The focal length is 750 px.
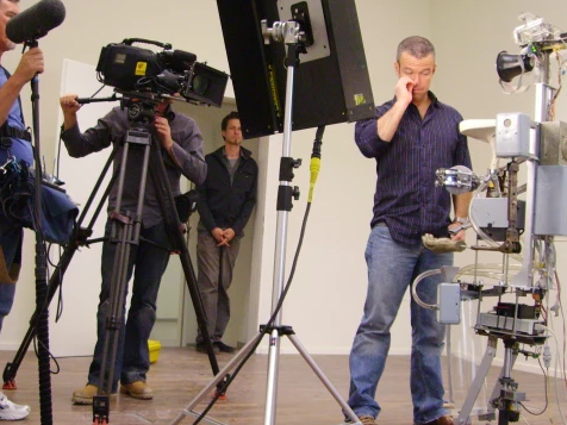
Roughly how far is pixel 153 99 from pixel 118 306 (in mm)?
737

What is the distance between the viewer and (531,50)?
242cm

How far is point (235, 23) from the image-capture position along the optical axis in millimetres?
2092

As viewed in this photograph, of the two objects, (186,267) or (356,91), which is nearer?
(356,91)

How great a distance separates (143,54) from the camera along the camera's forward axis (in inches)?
102

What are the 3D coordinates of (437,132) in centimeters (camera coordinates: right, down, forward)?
(56, -29, 275)

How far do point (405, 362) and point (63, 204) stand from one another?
3.60m

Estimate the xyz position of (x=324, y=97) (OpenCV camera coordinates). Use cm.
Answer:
(11, -30, 194)

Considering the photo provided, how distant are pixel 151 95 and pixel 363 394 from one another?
129 cm

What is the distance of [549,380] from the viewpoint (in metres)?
4.33

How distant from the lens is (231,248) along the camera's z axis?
16.9 feet

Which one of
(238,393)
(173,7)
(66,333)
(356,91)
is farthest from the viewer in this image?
(173,7)

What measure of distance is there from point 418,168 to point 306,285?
119 inches

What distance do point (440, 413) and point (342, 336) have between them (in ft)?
9.78

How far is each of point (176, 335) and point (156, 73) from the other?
3.25 metres

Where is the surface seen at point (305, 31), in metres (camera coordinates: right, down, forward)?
(0.06, -0.46, 1.91)

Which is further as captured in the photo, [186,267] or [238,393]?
[238,393]

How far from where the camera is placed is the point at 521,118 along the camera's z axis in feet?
7.33

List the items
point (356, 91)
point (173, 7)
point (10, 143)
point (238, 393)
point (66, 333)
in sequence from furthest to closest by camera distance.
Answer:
point (173, 7) → point (66, 333) → point (238, 393) → point (10, 143) → point (356, 91)

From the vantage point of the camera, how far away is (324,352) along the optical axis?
5614 mm

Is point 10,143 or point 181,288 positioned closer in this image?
point 10,143

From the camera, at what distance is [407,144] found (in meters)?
2.74

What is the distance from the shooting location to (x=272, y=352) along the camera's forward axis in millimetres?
1713
